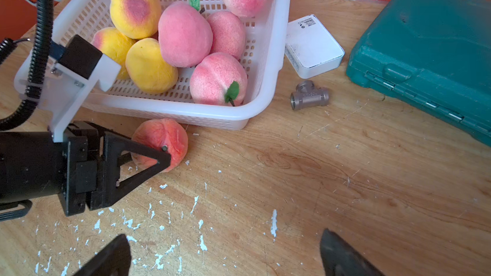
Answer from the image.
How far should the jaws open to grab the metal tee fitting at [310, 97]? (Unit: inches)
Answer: 1.5 inches
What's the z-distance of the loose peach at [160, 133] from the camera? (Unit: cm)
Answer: 24.2 centimetres
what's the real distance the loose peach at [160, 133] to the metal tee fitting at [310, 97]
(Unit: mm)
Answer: 209 millimetres
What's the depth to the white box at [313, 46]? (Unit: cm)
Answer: 31.8 centimetres
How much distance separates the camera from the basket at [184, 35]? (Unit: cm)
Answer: 24.7 centimetres
